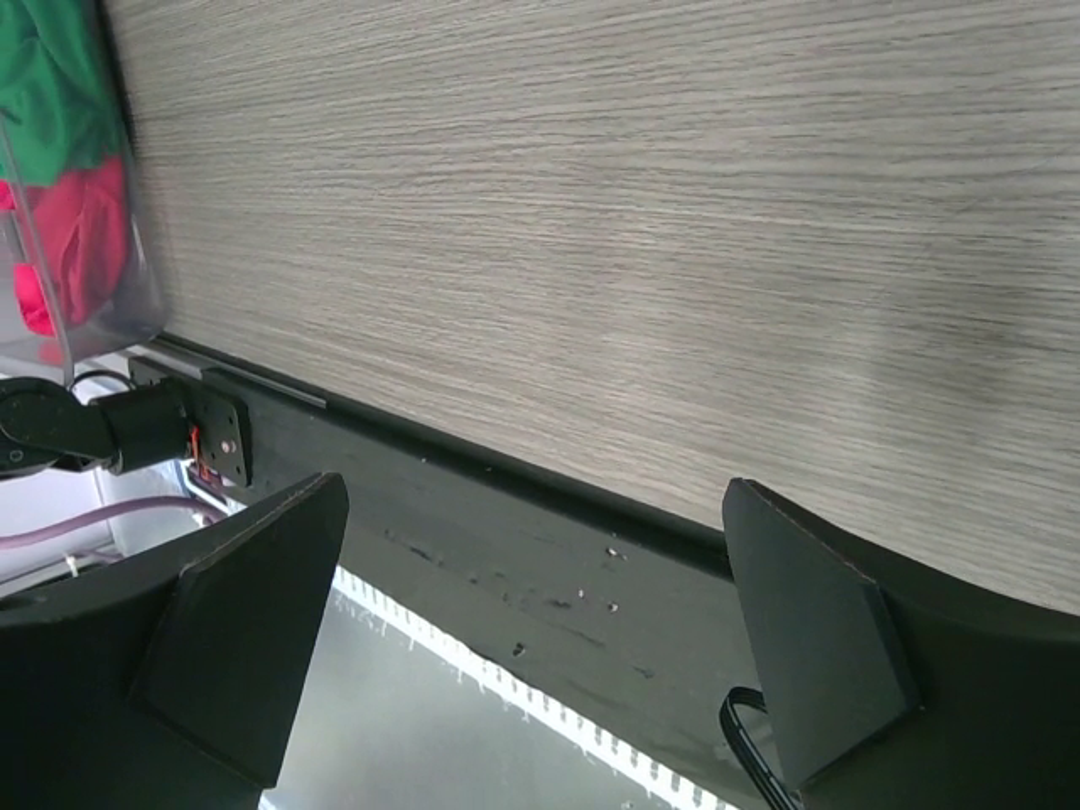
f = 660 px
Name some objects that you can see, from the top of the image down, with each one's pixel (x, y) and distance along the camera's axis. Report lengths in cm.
green cloth: [59, 113]; 45.4 cm
red cloth: [81, 220]; 48.0 cm
clear plastic bin: [78, 280]; 49.8 cm

